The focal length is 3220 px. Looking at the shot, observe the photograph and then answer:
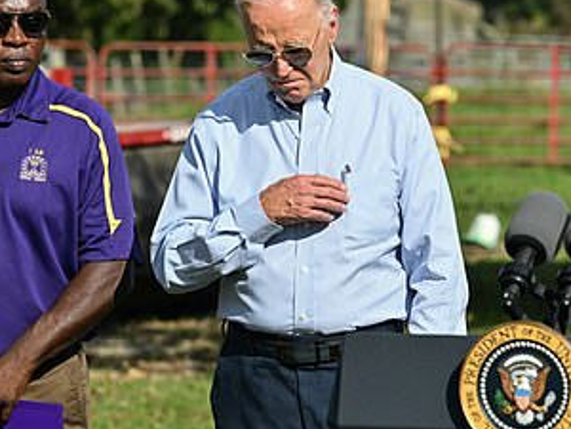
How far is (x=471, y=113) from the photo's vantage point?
193 feet

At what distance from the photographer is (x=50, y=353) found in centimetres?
753

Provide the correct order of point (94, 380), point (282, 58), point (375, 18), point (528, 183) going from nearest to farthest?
point (282, 58) < point (94, 380) < point (375, 18) < point (528, 183)

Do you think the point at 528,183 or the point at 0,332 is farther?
the point at 528,183

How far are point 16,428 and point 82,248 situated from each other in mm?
458

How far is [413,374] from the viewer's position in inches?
200

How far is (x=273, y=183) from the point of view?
7293 mm

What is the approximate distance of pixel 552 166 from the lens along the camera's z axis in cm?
4624

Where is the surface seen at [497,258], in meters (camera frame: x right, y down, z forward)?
(1.80, 0.37, 27.35)

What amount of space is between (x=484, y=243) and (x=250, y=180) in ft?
65.8

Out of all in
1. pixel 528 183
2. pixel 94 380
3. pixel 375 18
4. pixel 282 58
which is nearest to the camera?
pixel 282 58

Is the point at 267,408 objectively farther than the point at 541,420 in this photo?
Yes

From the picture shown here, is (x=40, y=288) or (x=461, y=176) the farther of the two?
(x=461, y=176)

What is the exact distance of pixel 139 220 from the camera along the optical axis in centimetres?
2039

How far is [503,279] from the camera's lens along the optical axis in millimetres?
5042

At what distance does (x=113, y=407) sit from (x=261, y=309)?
1026 centimetres

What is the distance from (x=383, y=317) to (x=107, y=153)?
788 millimetres

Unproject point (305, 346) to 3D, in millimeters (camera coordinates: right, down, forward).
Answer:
(46, 303, 7425)

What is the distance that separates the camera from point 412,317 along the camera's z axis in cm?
749

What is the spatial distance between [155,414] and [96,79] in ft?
88.4

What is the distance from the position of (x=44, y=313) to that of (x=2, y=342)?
12cm

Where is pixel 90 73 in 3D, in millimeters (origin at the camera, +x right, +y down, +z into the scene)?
(-2565, -1852, 42494)

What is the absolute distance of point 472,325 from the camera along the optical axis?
70.4 feet
